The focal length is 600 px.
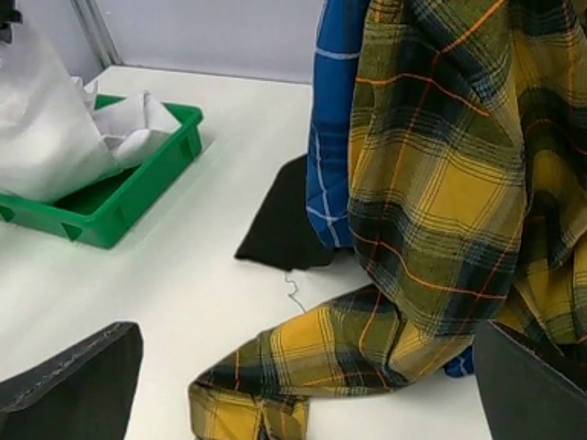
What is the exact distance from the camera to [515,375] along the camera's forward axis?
0.12m

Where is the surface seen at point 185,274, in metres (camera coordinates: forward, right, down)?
(0.692, -0.124, 0.063)

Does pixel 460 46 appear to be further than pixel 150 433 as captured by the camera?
No

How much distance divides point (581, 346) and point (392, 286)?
0.16m

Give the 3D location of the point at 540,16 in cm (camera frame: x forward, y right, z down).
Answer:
(31.4, 13.0, -10.7)

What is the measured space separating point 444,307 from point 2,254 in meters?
0.60

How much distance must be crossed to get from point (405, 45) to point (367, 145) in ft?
0.21

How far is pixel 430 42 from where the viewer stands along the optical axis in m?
0.32

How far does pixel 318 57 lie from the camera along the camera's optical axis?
376mm

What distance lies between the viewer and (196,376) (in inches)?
22.90

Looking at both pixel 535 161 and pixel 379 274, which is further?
pixel 379 274

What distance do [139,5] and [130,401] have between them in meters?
1.04

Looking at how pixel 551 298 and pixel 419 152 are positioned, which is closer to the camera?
pixel 419 152

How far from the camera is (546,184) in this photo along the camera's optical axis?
431mm

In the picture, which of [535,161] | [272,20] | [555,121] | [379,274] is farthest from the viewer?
[272,20]

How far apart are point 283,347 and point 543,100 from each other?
0.30 meters

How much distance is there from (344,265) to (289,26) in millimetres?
462

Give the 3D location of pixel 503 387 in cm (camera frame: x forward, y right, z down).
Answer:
(12.3, 4.4, 3.5)

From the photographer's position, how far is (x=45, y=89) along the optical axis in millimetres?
735

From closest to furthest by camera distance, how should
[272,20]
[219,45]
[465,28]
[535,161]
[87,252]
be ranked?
[465,28], [535,161], [87,252], [272,20], [219,45]

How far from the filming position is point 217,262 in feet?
2.29

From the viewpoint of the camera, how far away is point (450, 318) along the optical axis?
43.0 cm

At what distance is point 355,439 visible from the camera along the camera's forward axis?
501 mm
